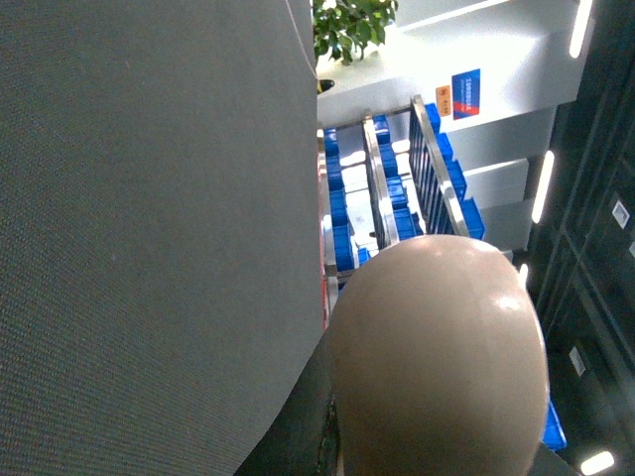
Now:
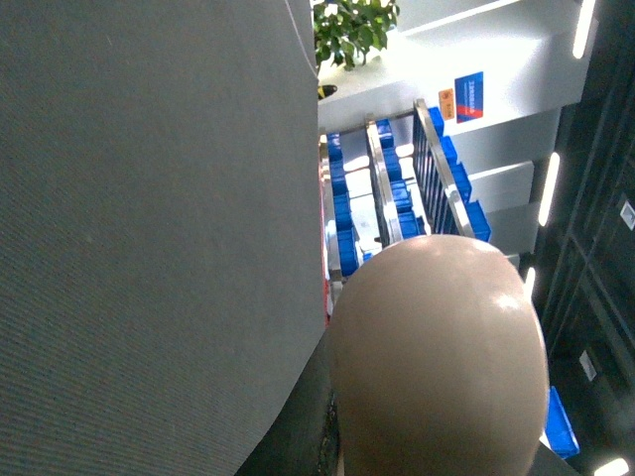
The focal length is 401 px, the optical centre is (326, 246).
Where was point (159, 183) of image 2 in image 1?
[172, 198]
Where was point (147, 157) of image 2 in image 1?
[161, 173]
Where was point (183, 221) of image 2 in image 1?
[194, 233]
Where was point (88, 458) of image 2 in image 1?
[117, 460]
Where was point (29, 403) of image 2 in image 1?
[67, 411]
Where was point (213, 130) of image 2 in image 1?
[220, 140]
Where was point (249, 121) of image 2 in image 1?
[252, 128]
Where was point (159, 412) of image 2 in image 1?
[175, 415]
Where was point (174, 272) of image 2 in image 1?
[186, 283]
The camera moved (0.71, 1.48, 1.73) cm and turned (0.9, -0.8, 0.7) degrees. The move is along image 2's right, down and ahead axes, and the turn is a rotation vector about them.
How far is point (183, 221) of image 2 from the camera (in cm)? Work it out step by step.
Same point in image 1: (194, 233)
Lens distortion: small
With the camera's turn undone = (194, 233) rotated by (-0.9, 0.8, -0.7) degrees = (200, 241)
Disparity in y = 241 − 221 = 20 px
Pixels from centre = 241 − 246 = -5 px
Depth = (focal length × move down − pixels from centre × move ahead) / disparity = (401 × 1.48 − (-5) × 1.73) / 20 = (593.48 − (-8.65)) / 20 = 602.13 / 20 = 30.1 cm
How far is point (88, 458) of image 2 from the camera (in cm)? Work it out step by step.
Same point in image 1: (117, 460)
Lens distortion: small
With the camera's turn undone = (117, 460) rotated by (-0.9, 0.8, -0.7) degrees = (125, 469)
Disparity in x = 125 − 88 = 37 px
Pixels from centre = 125 − 326 = -201 px
Depth = (focal length × move right − pixels from centre × move ahead) / disparity = (401 × 0.71 − (-201) × 1.73) / 37 = (284.71 − (-347.73)) / 37 = 632.44 / 37 = 17.1 cm
